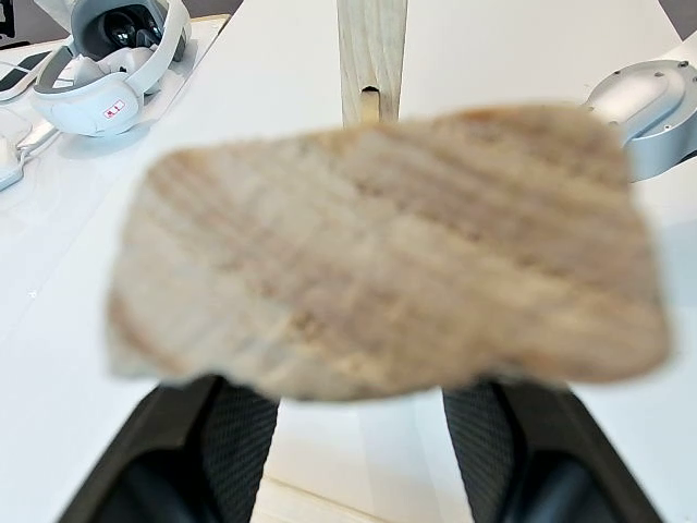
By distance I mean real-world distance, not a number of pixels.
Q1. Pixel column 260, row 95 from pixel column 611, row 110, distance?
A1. 0.424 m

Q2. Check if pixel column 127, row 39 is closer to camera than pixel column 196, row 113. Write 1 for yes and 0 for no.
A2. 0

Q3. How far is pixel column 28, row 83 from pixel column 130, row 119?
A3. 0.348 m

